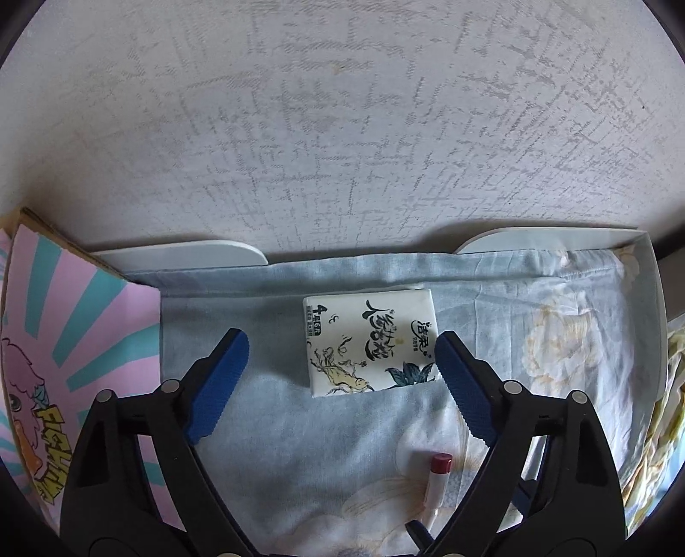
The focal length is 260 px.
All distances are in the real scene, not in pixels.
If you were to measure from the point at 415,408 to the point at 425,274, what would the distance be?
80 mm

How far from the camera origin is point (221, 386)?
0.278 ft

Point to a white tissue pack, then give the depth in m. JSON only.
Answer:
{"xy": [371, 341], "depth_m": 0.112}

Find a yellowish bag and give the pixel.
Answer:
[672,407]

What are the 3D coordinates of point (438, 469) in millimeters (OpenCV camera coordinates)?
(56, 110, 113)

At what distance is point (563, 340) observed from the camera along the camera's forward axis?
0.146 m

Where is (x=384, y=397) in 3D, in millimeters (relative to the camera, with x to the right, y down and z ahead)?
(25, 69, 136)

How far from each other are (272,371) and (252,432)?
4.3cm

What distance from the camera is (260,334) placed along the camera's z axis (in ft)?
0.483

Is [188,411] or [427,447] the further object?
[427,447]

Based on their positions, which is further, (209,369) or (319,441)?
(319,441)

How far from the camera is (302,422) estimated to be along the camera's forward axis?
13.6 cm

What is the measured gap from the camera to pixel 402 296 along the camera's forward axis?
119 mm

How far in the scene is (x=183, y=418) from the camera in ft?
0.199

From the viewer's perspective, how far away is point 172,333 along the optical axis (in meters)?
0.138

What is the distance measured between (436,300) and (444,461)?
0.322 feet

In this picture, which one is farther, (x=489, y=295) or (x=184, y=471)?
(x=489, y=295)

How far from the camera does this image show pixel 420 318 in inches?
4.56

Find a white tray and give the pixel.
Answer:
(557, 238)

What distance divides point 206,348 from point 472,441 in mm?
173
